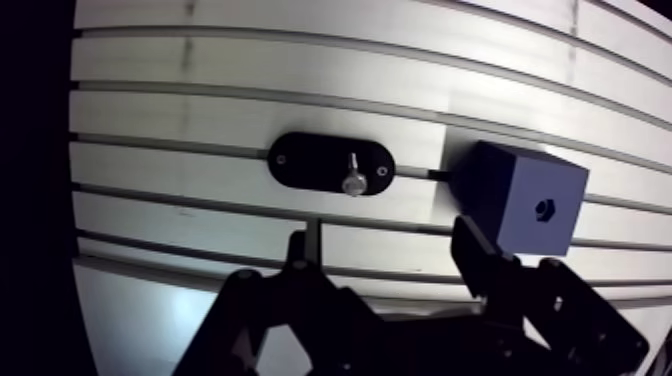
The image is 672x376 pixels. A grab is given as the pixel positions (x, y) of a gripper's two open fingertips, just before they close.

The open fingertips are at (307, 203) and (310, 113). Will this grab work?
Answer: Yes

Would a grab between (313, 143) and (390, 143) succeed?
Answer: No

